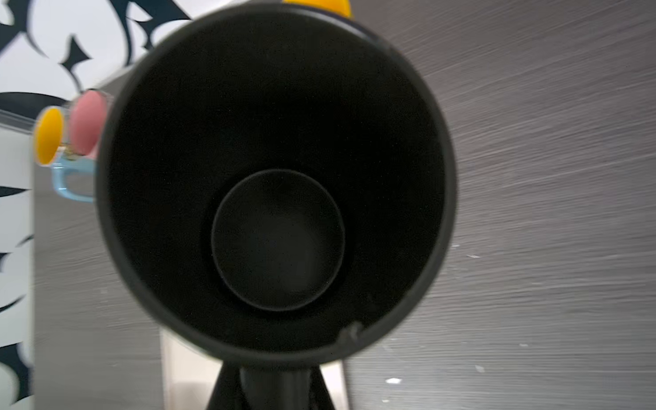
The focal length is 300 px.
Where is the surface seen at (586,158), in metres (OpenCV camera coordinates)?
(0.222, -0.038, 0.297)

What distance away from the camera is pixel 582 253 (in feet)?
0.956

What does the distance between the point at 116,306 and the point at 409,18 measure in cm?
59.3

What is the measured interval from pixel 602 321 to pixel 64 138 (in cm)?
63.2

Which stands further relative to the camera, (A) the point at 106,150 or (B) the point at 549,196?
(B) the point at 549,196

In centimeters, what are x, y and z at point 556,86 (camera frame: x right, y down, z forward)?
(20.6, -10.2, 30.8)

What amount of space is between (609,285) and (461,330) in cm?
11.9

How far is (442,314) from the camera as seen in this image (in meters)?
0.319

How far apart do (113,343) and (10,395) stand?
1.136ft

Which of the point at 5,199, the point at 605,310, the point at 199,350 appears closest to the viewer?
the point at 199,350

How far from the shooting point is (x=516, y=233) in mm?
307

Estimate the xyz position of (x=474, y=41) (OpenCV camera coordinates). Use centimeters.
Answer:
(14.7, -15.8, 33.3)

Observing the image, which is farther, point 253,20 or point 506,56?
point 506,56

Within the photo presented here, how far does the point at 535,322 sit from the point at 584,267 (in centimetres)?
5.9

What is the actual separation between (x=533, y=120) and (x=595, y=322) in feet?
0.560

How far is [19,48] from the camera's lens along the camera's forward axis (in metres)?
0.451

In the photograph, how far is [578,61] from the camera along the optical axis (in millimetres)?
305

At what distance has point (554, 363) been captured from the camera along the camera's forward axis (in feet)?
0.951

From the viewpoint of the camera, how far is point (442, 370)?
1.031 feet

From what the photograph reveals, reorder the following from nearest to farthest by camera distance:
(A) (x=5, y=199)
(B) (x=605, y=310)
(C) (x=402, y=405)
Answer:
(B) (x=605, y=310) → (C) (x=402, y=405) → (A) (x=5, y=199)

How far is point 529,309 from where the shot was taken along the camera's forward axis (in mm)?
299

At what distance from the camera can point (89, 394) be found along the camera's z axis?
1.544 ft

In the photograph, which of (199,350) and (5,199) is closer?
(199,350)
